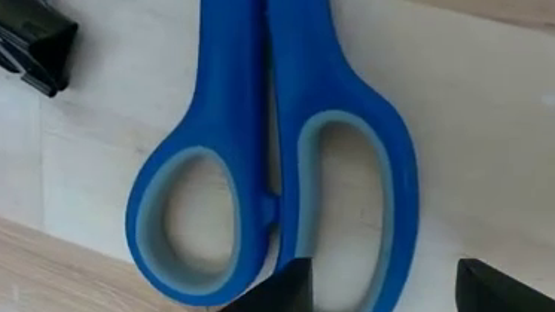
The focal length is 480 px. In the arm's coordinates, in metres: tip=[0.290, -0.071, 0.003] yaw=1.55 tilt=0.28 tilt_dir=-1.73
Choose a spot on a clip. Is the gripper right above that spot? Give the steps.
Clip: pixel (5, 20)
Where the gripper would land: (392, 272)
Offset right in the image ≈ -0.086 m
Offset up in the image ≈ 0.057 m
Image right, in the arm's axes = (cos(yaw), sin(yaw)) = (cos(1.55), sin(1.55)) = (0.021, 1.000)
Image up, in the arm's axes = (-sin(yaw), cos(yaw)) = (-1.000, 0.021)
Move = offset right · image right + offset up · image up = -0.086 · (0.021, 1.000) + 0.057 · (-1.000, 0.021) = (-0.059, -0.085) m
New position = tip + move = (0.290, -0.071) + (-0.059, -0.085) = (0.231, -0.156) m
Distance to move = √((-0.059)² + (-0.085)²) = 0.103 m
Lined up (within 0.02 m)? 0.103 ≥ 0.02, so no
